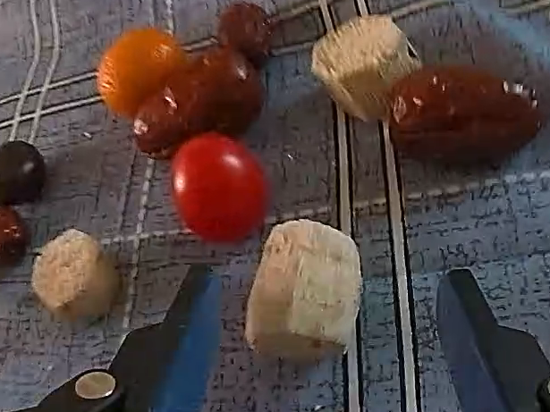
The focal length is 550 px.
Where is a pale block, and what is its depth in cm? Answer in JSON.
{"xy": [304, 301], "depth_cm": 12.3}
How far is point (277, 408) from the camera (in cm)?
13.0
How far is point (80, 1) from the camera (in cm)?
25.3
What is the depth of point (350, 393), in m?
0.13
